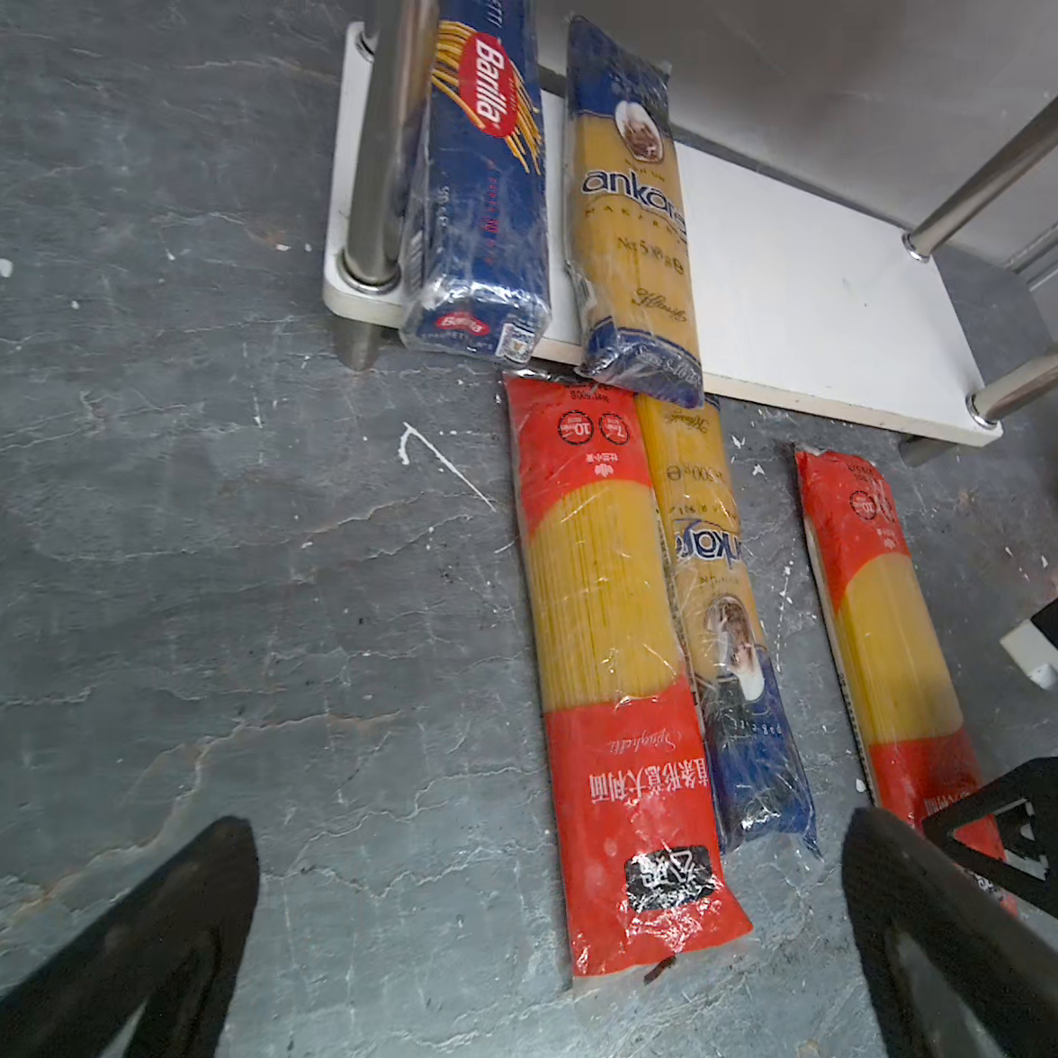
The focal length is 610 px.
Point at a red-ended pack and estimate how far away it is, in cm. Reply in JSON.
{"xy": [653, 905], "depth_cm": 26.9}
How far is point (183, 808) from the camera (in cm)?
24.1
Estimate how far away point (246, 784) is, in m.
0.252
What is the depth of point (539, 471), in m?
0.341
